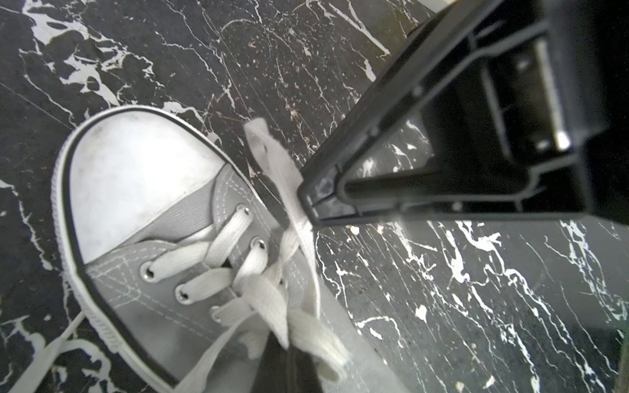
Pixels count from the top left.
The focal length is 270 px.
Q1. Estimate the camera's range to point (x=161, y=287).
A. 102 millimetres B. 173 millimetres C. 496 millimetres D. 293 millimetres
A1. A

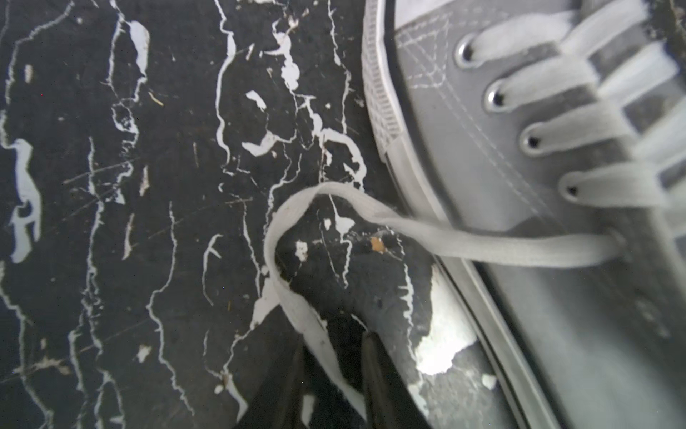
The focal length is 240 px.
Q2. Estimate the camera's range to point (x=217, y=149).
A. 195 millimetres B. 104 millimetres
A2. B

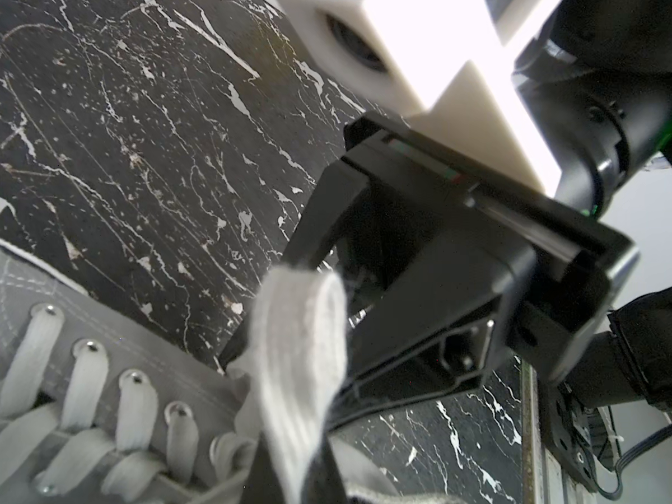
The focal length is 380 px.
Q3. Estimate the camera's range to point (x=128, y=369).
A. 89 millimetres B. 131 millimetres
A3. B

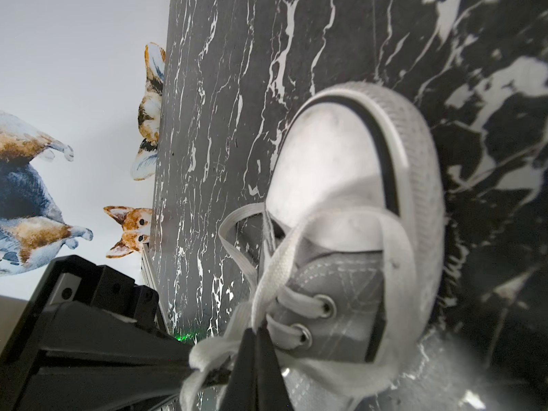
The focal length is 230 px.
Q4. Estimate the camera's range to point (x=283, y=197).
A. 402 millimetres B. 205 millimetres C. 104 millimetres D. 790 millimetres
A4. C

